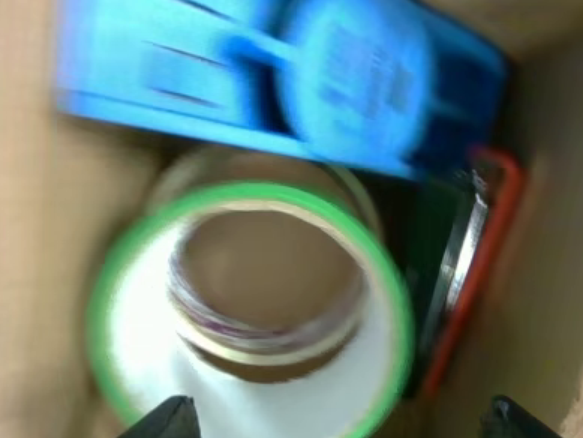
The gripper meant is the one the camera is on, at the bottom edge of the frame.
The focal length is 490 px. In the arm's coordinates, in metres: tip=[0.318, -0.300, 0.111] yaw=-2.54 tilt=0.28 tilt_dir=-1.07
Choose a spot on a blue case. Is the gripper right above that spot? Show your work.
Blue case: at (306, 66)
Spot straight below the gripper: (335, 278)
Error right in the picture: about -0.010 m
Error up in the picture: about 0.074 m
Picture right, in the arm's axes = (cos(yaw), sin(yaw)) = (cos(-2.54), sin(-2.54)) = (-0.824, -0.566)
Picture up, in the arm's axes = (-sin(yaw), cos(yaw)) = (0.566, -0.824)
Move = error right * picture right + error up * picture up = -0.010 * (-0.824, -0.566) + 0.074 * (0.566, -0.824) = (0.050, -0.055) m
Goal = tip + move = (0.318, -0.300) + (0.050, -0.055) = (0.368, -0.355) m
Distance to move = sqrt(0.050^2 + (-0.055)^2) = 0.074 m
Lined up (within 0.02 m)? 0.074 >= 0.02, so no
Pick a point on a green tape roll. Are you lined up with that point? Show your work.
Green tape roll: at (282, 426)
Spot straight below the gripper: (335, 278)
Error right in the picture: about -0.018 m
Error up in the picture: about -0.037 m
Picture right, in the arm's axes = (cos(yaw), sin(yaw)) = (cos(-2.54), sin(-2.54)) = (-0.824, -0.566)
Picture up, in the arm's axes = (-sin(yaw), cos(yaw)) = (0.566, -0.824)
Move = error right * picture right + error up * picture up = -0.018 * (-0.824, -0.566) + (-0.037) * (0.566, -0.824) = (-0.006, 0.041) m
Goal = tip + move = (0.318, -0.300) + (-0.006, 0.041) = (0.312, -0.259) m
Distance to move = sqrt((-0.006)^2 + 0.041^2) = 0.041 m
Lined up (within 0.02 m)? 0.041 >= 0.02, so no
